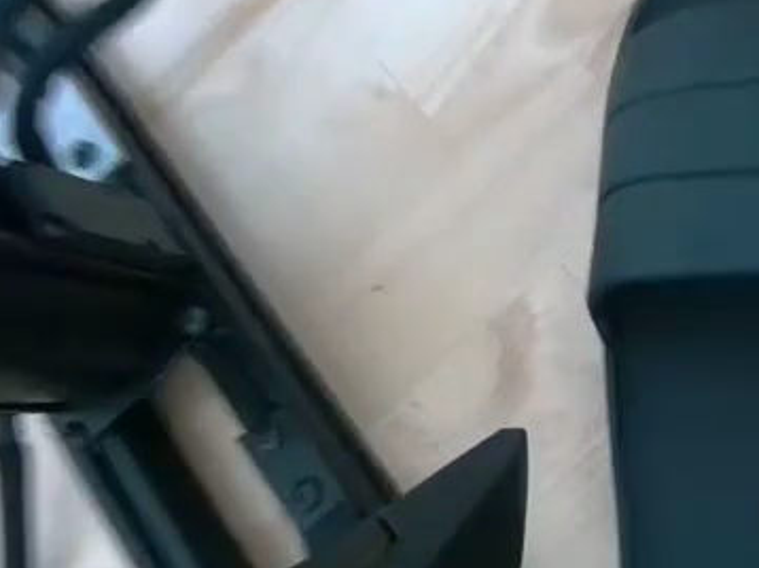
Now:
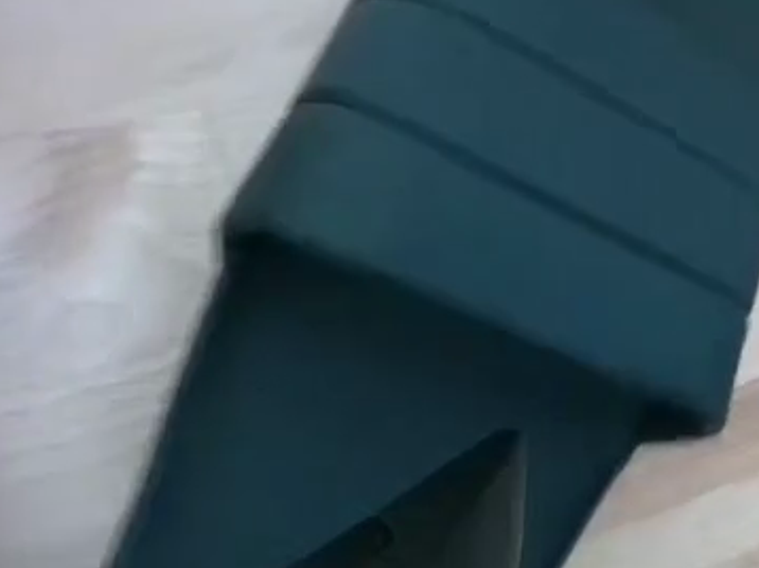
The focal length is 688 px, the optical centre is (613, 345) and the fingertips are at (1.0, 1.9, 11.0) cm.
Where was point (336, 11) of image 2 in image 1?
[599, 145]
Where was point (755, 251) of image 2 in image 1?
out of view
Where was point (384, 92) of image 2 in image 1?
[647, 160]
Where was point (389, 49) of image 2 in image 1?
[638, 134]
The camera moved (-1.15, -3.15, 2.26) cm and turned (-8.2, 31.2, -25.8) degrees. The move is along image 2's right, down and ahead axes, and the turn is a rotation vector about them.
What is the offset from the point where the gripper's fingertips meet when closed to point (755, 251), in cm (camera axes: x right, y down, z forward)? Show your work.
Same point in image 1: out of view, so can't triangulate
Depth by eye: about 12.9 cm
Right of the camera = (x - centre x) * depth / focal length = (755 - 613) * 12.9 / 688 = 2.7 cm
Down from the camera = (y - centre y) * depth / focal length = (251 - 345) * 12.9 / 688 = -1.8 cm
Offset = (right, down, depth) - fingertips = (2.7, -1.8, 12.9) - (1.0, 1.9, 11.0) = (1.7, -3.7, 1.9) cm
Between the fingers? no
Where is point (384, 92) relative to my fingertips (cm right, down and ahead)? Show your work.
Same point in image 1: (647, 160)
Lens distortion: small
Corrected for the turn = (647, 160) rotated by (8.2, -31.2, 25.8) degrees = (369, -26)
Shift in y = -26 - 92 = -118 px
Pixels from centre = -26 - 345 = -371 px
Depth = (focal length * move down - pixels from centre * move ahead) / shift = (688 * (-3.15) - (-371) * 2.26) / (-118) = (-2167.2 - (-838.46)) / (-118) = -1328.74 / (-118) = 11.3 cm
Right of the camera = (x - centre x) * depth / focal length = (384 - 613) * 11.3 / 688 = -3.8 cm
Down from the camera = (y - centre y) * depth / focal length = (92 - 345) * 11.3 / 688 = -4.2 cm
Offset = (right, down, depth) - fingertips = (-3.8, -4.2, 11.3) - (1.0, 1.9, 11.0) = (-4.8, -6.1, 0.3) cm
Between the fingers? no
